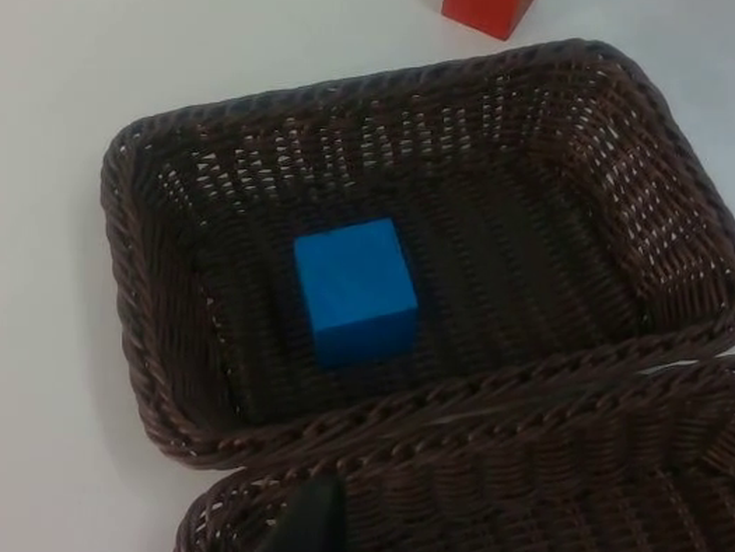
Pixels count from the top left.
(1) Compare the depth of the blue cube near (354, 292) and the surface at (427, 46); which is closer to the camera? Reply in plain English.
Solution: Pretty sure it's the blue cube near (354, 292).
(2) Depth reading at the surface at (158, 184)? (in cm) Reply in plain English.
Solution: Maybe 44.0cm.
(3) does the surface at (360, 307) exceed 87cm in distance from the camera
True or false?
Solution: false
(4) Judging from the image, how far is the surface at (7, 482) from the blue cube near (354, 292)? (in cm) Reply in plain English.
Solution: My estimate is 18.7cm.
